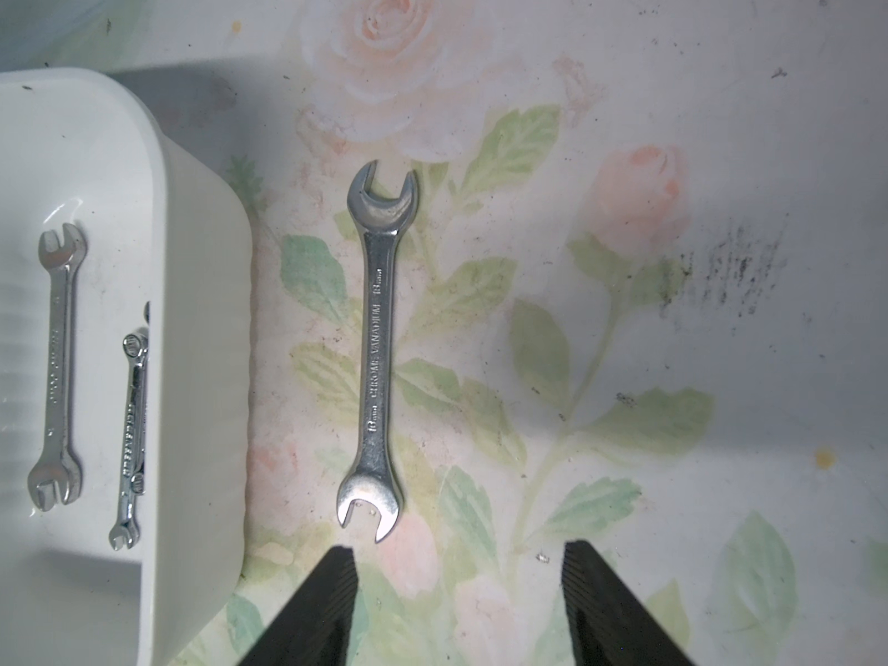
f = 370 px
(1) How far left or right should I steer the arm to line up with the large double-ended spanner?
1: right: 3.5 cm
2: left: 3.5 cm
Solution: 2: left: 3.5 cm
(2) The large double-ended spanner — how far ahead of the fingertips along the approach axis?
1: 3.0 cm
2: 5.6 cm
3: 19.3 cm
4: 10.4 cm
Solution: 4: 10.4 cm
(3) In the gripper frame, how far must I translate up or down so I'm aligned with the large double-ended spanner?
Solution: up: 0.3 cm
